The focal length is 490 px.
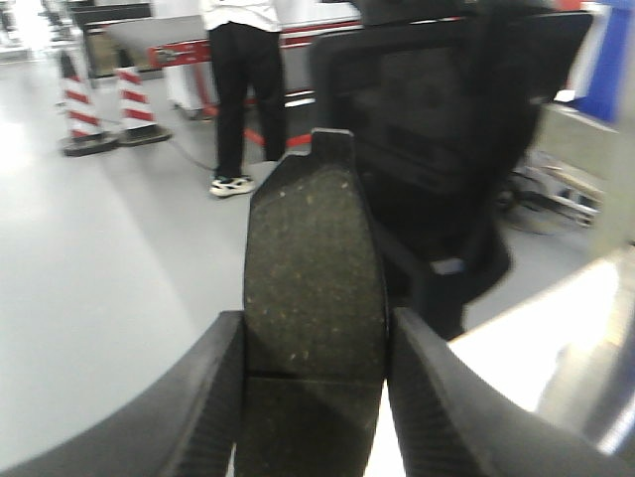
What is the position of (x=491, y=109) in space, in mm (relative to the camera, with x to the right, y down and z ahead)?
(295, -192, 828)

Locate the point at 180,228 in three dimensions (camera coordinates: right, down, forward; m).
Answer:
(-0.659, 0.020, 2.381)

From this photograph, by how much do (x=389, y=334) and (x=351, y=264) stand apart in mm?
20

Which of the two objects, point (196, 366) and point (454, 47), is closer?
point (196, 366)

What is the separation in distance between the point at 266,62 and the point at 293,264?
2291mm

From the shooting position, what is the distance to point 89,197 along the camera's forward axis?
2.75m

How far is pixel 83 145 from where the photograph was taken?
11.133 ft

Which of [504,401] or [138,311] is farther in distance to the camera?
[138,311]

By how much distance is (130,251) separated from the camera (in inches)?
86.74

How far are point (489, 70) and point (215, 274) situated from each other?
1.47m

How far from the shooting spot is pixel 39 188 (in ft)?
9.52

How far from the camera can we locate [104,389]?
148.5cm

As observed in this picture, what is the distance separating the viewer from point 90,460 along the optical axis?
6.1 centimetres

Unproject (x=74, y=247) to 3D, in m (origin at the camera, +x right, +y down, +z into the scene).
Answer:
(-1.100, 0.109, 2.255)

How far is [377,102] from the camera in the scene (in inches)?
30.74

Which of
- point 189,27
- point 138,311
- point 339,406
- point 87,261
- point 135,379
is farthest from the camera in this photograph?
point 189,27

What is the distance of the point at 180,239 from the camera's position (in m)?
2.27

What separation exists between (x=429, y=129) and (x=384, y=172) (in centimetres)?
10.7

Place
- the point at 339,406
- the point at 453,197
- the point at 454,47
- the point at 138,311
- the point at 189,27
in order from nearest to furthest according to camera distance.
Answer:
the point at 339,406 → the point at 454,47 → the point at 453,197 → the point at 138,311 → the point at 189,27

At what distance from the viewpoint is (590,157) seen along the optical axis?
2.216ft

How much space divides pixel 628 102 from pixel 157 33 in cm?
267.0

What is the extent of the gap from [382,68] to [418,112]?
0.359 feet
